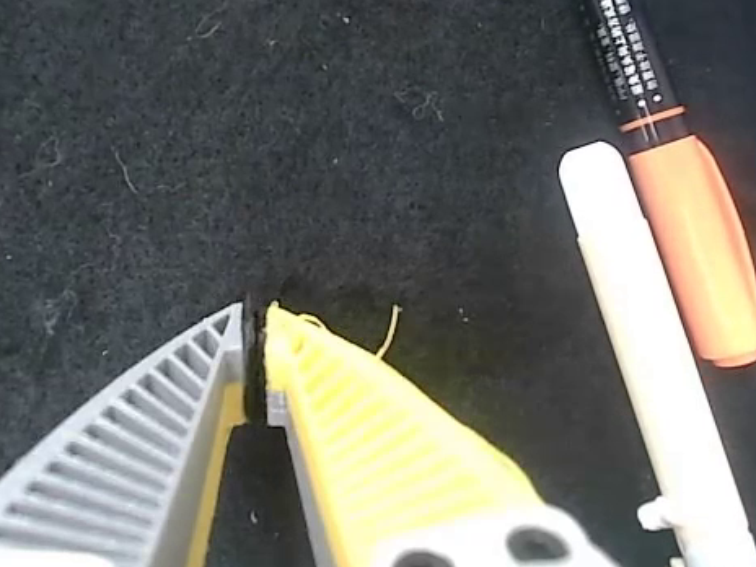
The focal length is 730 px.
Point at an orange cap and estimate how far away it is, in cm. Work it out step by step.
Position in the image: (688, 206)
Edge pixels: (667, 144), (745, 363)
Apparent size = √((745 − 667)² + (363 − 144)²) = 232 px
Actual size ≈ 4.2 cm
Distance = focal length × actual size ÷ apparent size = 730 × 4.2 ÷ 232 = 13.2 cm
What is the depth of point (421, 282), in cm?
14.0
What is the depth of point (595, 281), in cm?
13.8
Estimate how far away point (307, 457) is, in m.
0.099
